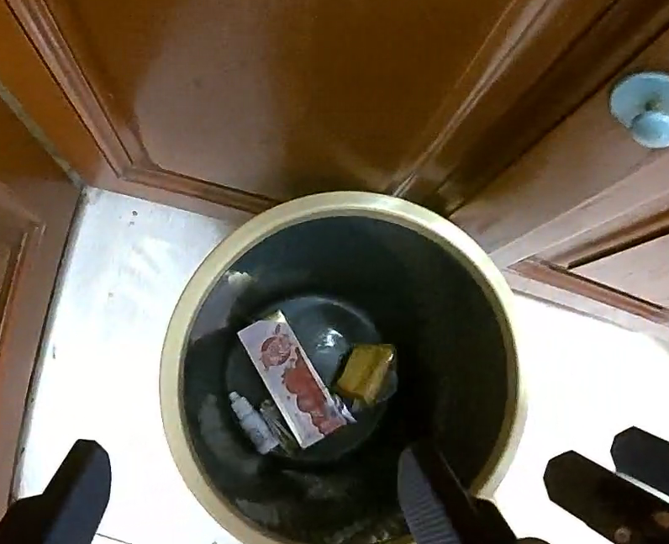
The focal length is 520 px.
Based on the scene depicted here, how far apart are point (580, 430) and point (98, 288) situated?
57.6 cm

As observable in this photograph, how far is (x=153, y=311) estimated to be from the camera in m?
0.511

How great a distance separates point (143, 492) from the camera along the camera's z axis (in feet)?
1.572

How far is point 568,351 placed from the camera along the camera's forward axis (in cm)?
56.0

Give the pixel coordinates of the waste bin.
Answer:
(509,367)

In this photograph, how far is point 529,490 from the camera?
0.532 meters

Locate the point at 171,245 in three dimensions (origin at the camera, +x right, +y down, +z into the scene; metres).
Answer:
(-0.167, -0.028, 0.515)

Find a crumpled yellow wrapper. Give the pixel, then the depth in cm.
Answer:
[366, 367], 46.1 cm

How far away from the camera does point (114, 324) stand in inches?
19.80

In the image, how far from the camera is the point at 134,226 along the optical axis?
1.672ft

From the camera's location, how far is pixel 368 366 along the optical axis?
1.514 feet

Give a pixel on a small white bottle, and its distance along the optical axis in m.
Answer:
(248,414), 0.457 m

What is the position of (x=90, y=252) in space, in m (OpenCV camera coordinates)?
(-0.255, -0.023, 0.502)

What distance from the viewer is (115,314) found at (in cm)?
50.4
